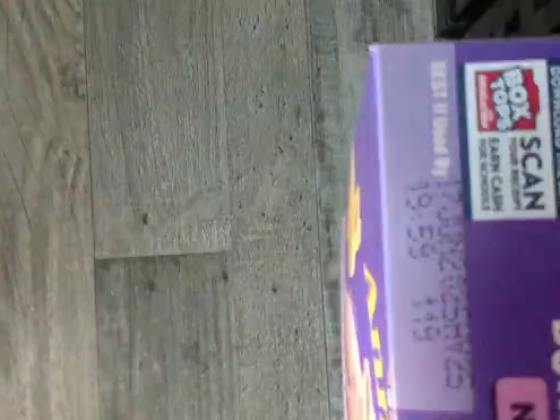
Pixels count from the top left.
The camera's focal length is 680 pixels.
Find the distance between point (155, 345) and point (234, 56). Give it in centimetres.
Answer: 19.1 cm
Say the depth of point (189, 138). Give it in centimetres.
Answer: 44.1 cm
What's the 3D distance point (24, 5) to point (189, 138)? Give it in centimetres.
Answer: 13.3 cm
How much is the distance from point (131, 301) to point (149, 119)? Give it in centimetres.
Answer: 11.6 cm
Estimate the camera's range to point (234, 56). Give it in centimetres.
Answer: 44.5 cm
